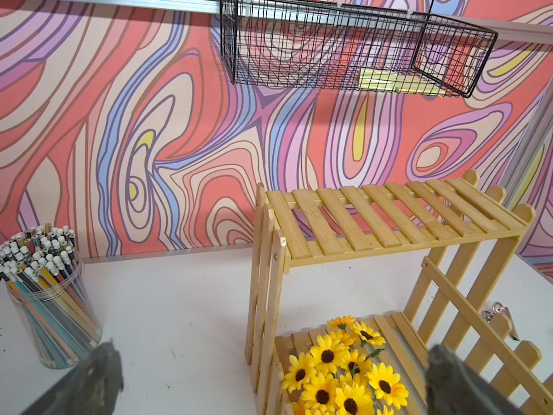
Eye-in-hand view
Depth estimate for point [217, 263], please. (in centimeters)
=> 64.8 centimeters or so.
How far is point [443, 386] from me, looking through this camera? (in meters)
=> I'd estimate 0.086 meters.
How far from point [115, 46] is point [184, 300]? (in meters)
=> ~0.417 meters
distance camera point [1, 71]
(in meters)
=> I'd estimate 0.438 meters.
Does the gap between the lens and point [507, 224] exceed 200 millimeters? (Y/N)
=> Y
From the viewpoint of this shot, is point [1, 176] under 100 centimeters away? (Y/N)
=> Y
